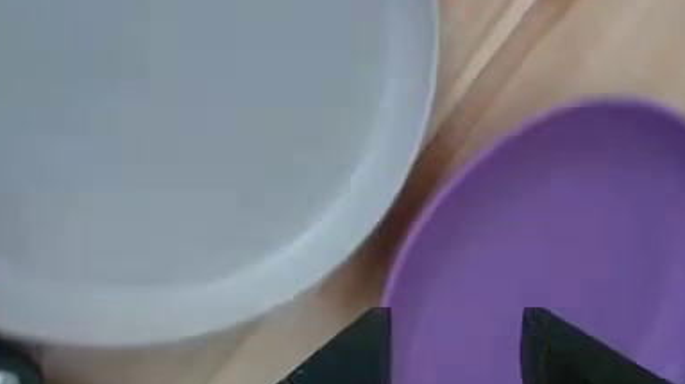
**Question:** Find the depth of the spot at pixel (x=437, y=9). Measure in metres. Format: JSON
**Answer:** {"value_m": 0.201}

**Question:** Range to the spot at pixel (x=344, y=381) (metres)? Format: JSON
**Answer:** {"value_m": 0.072}

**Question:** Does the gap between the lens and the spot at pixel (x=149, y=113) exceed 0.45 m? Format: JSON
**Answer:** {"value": false}

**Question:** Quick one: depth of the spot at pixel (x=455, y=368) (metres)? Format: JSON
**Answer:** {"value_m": 0.265}

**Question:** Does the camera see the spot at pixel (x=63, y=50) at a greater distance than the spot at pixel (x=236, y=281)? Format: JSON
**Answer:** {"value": false}

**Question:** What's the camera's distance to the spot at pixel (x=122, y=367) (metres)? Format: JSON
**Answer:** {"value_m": 0.216}

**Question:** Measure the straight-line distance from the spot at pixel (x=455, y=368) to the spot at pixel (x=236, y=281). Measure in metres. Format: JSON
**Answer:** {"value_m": 0.116}

